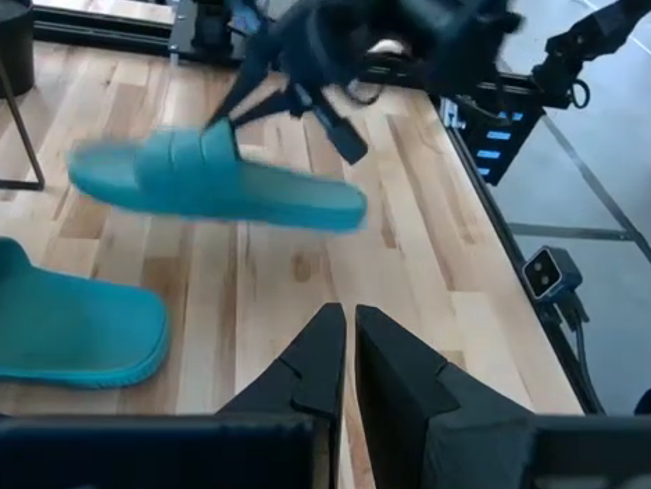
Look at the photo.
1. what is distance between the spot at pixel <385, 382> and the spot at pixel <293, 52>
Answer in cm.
The distance is about 30.8 centimetres.
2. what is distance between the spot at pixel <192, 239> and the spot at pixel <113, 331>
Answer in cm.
The distance is about 13.9 centimetres.
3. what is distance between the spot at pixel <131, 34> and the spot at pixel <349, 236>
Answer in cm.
The distance is about 48.9 centimetres.
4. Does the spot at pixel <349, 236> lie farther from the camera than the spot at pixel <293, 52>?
yes
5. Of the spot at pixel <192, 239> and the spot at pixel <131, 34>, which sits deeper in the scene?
Looks like the spot at pixel <131, 34>.
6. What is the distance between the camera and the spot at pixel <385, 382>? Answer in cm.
7.6 centimetres, roughly.
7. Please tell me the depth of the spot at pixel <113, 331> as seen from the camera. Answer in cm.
Around 35.3 centimetres.
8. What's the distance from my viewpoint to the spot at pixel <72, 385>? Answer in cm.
Approximately 33.1 centimetres.
